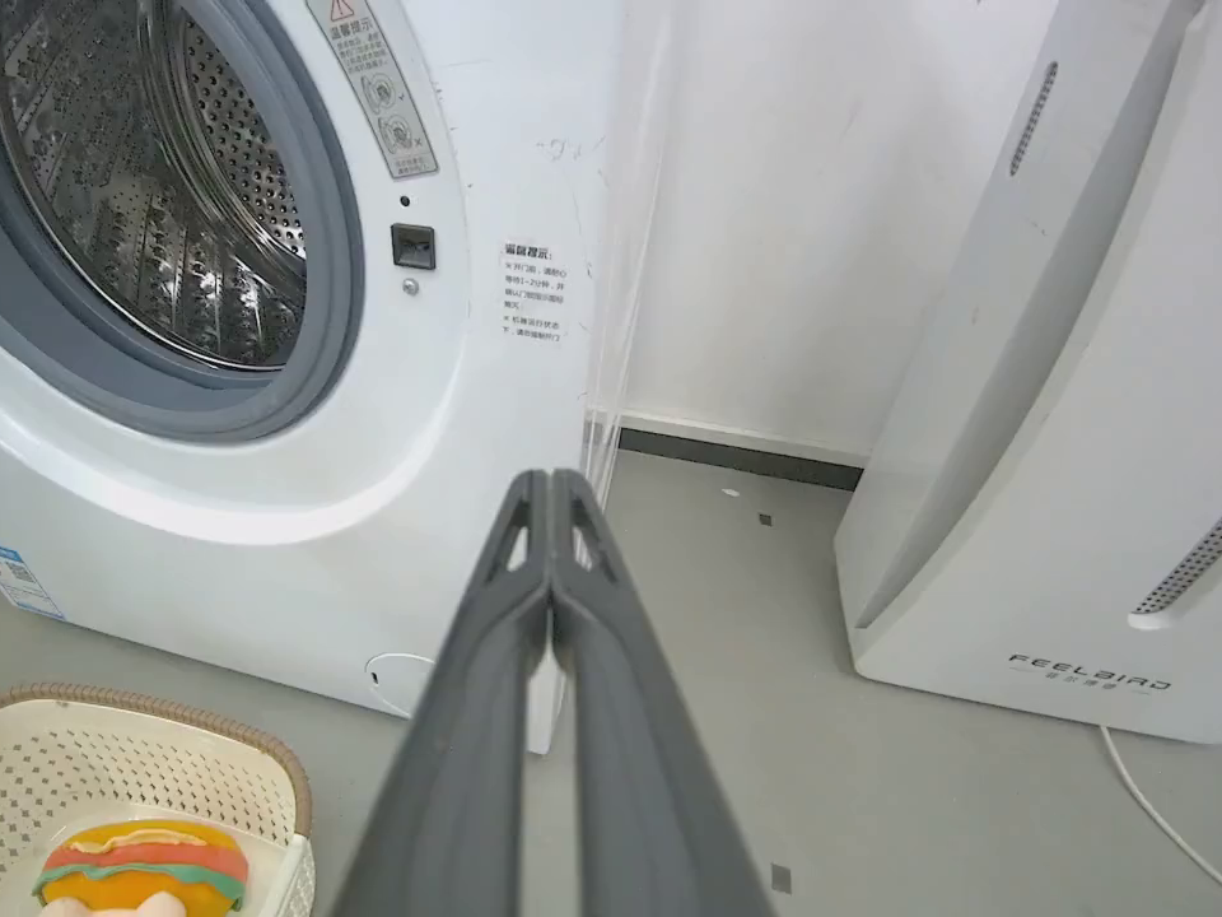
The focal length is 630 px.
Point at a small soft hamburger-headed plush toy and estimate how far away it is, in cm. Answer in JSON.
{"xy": [153, 867], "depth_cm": 43.5}
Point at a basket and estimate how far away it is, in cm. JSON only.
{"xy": [63, 759], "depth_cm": 50.9}
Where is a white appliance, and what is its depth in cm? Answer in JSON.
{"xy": [1097, 526], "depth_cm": 47.3}
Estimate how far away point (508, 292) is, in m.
0.30
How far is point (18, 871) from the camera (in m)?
0.50
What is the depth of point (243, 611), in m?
0.55
